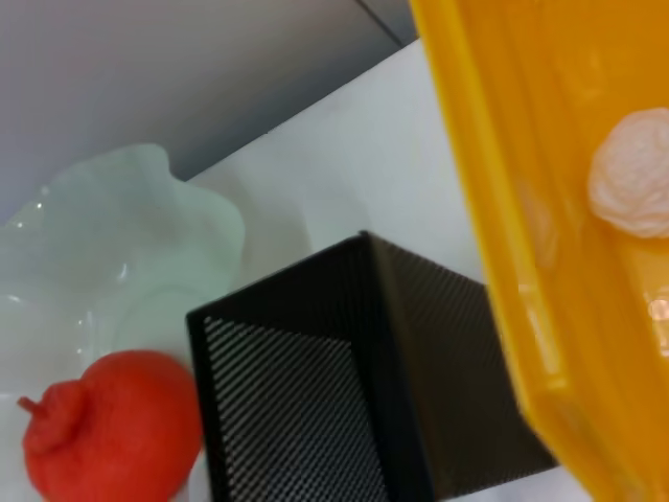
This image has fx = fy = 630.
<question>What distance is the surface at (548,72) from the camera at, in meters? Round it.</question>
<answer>It's 0.25 m away.</answer>
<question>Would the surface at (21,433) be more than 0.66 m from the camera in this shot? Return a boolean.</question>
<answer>false</answer>
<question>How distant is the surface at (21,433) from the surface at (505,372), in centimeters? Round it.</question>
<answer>About 27 cm apart.</answer>
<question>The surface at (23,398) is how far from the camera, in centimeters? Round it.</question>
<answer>About 28 cm.</answer>
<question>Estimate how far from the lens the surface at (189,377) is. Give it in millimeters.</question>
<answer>It's roughly 330 mm from the lens.</answer>
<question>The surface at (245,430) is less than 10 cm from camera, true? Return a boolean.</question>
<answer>false</answer>
